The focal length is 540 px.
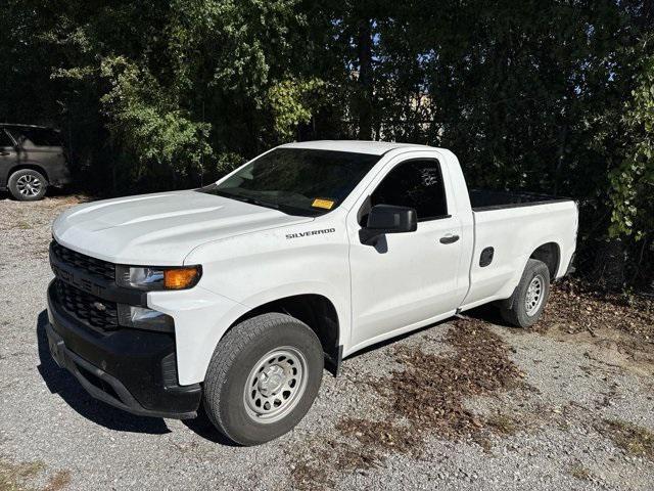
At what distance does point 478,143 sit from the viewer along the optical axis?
7.22 metres

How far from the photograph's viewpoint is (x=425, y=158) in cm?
418

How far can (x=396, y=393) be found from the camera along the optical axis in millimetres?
3947

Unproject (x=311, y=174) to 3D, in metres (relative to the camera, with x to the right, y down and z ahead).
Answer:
(-0.12, -0.53, 4.01)

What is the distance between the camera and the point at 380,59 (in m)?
8.66

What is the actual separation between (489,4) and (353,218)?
4.89 m

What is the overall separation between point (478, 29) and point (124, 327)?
253 inches

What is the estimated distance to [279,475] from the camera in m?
2.99

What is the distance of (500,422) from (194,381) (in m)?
2.11

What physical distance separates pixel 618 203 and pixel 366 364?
3.25 metres

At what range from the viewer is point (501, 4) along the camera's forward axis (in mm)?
6762

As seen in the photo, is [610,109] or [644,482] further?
[610,109]

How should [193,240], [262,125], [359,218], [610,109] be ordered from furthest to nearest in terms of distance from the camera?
[262,125] > [610,109] > [359,218] > [193,240]

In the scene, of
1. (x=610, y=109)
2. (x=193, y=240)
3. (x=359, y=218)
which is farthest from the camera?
(x=610, y=109)

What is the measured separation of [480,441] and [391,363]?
3.69 feet

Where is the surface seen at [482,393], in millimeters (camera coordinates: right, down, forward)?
(1179, 1117, 4062)

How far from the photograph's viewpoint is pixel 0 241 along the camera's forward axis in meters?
7.96

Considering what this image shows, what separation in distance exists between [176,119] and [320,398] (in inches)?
258

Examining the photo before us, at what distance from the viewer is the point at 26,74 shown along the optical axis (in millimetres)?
13086

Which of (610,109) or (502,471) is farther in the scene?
(610,109)

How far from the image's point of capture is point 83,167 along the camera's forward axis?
43.6 feet

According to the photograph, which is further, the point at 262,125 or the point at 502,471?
the point at 262,125

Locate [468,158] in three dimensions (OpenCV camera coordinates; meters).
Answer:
(1.94, -1.20, 7.38)
